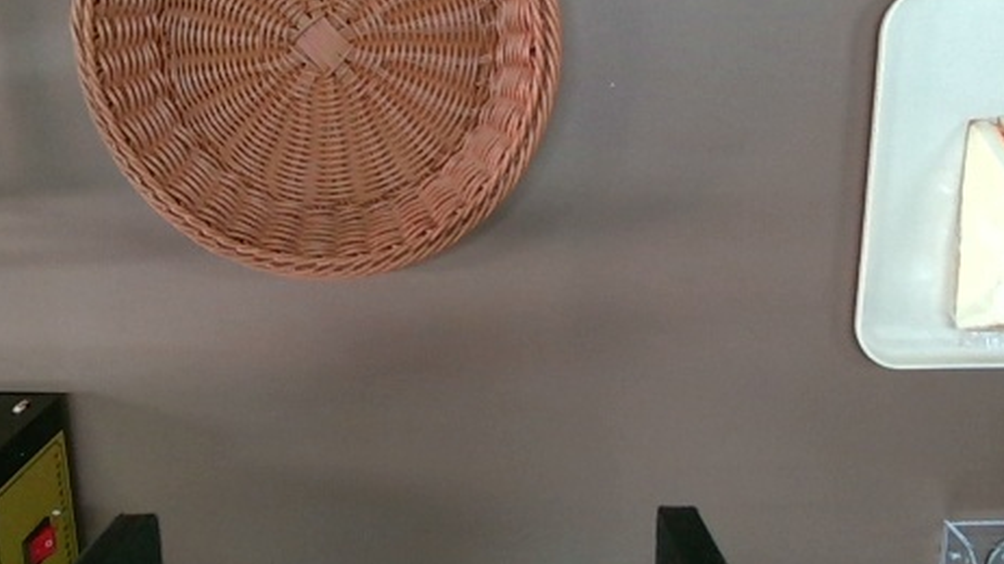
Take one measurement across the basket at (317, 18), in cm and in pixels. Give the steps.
Real size ≈ 29.1 cm
Edges: (74, 30), (558, 30)
Size in pixels = 558 − 74 = 484 px
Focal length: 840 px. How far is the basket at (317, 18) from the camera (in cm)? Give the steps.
Distance = focal length × real size ÷ size in pixels = 840 × 29.1 ÷ 484 = 50.5 cm
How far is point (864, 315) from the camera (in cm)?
58.7
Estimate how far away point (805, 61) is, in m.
0.554
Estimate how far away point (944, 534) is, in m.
0.625
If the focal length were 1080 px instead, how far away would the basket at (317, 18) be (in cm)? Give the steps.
Distance = focal length × real size ÷ size in pixels = 1080 × 29.1 ÷ 484 = 64.9 cm
